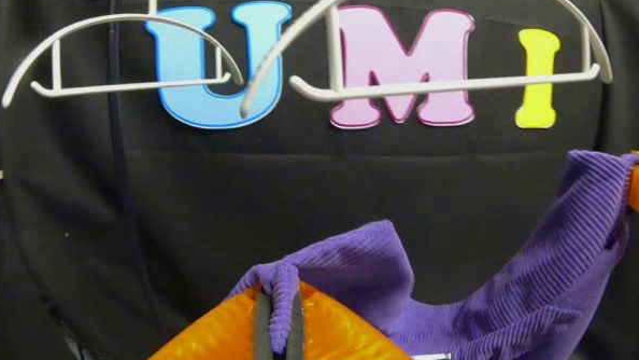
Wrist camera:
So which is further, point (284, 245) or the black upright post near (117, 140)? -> Point (284, 245), I'd say.
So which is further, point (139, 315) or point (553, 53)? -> Point (139, 315), I'd say.
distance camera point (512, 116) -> 756 millimetres or so.
